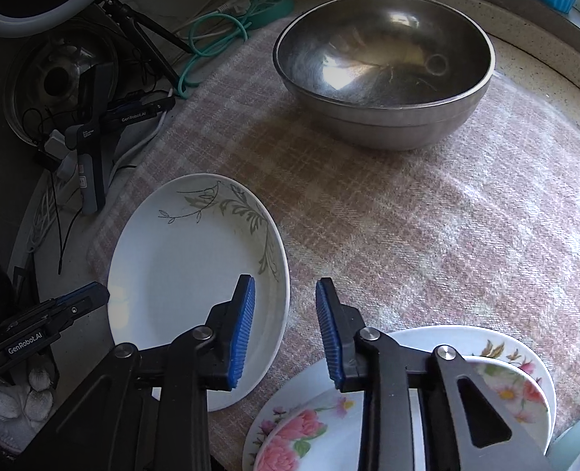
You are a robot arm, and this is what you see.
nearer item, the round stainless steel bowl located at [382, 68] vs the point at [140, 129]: round stainless steel bowl located at [382, 68]
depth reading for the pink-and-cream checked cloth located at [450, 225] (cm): 14
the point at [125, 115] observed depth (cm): 27
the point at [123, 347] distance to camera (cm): 7
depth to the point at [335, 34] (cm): 16
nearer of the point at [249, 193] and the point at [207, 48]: point at [249, 193]
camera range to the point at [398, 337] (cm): 12
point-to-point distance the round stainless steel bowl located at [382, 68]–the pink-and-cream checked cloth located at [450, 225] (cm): 12
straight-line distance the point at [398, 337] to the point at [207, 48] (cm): 46
